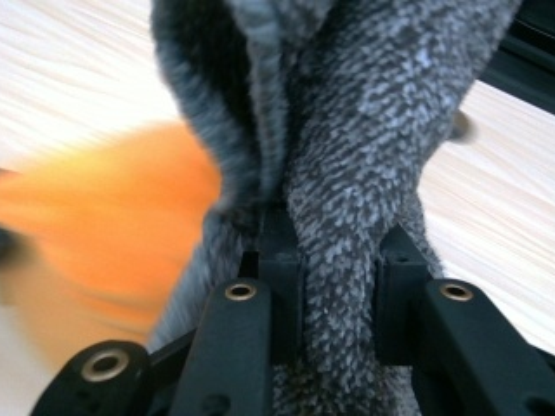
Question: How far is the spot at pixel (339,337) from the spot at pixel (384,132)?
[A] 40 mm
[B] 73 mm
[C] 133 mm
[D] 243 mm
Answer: [A] 40 mm

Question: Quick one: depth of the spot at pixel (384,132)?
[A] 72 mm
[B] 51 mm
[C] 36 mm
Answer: [A] 72 mm

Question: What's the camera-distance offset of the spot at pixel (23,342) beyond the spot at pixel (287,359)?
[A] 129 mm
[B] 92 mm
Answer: [A] 129 mm

